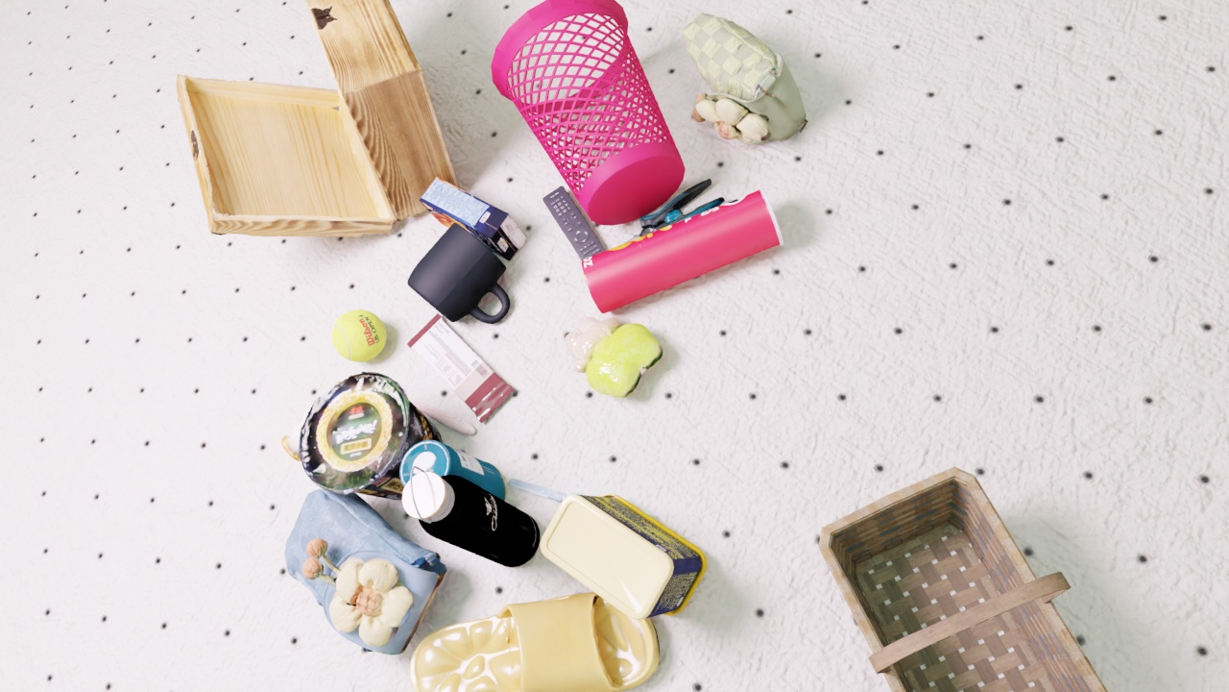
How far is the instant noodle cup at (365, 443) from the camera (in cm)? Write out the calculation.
Opposite edges: (396, 381), (322, 488)
Actual size across the view ≈ 14.7 cm
Apparent size = √((396 - 322)² + (488 - 381)²) = 130 px
Focal length ≈ 880 px
Distance = focal length · actual size / apparent size = 880 · 14.7 / 130 = 99.5 cm
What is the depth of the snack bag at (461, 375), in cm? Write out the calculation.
Opposite edges: (421, 329), (499, 408)
Actual size across the view ≈ 13.4 cm
Apparent size = √((499 - 421)² + (408 - 329)²) = 111 px
Distance = focal length · actual size / apparent size = 880 · 13.4 / 111 = 106.2 cm
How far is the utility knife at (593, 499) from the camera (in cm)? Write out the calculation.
Opposite edges: (510, 486), (638, 508)
Actual size across the view ≈ 14.1 cm
Apparent size = √((638 - 510)² + (508 - 486)²) = 130 px
Distance = focal length · actual size / apparent size = 880 · 14.1 / 130 = 95.4 cm
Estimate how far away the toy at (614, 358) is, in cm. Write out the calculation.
Opposite edges: (579, 322), (639, 382)
Actual size across the view ≈ 9.6 cm
Apparent size = √((639 - 579)² + (382 - 322)²) = 85 px
Distance = focal length · actual size / apparent size = 880 · 9.6 / 85 = 99.4 cm
